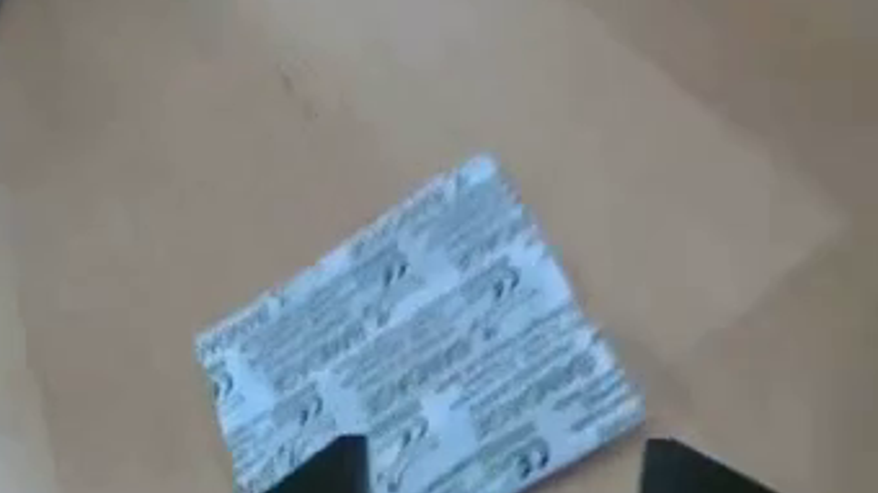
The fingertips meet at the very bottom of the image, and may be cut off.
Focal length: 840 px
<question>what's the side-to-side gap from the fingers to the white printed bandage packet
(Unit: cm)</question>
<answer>left by 1.3</answer>
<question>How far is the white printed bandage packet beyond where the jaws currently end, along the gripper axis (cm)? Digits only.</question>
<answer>7.9</answer>
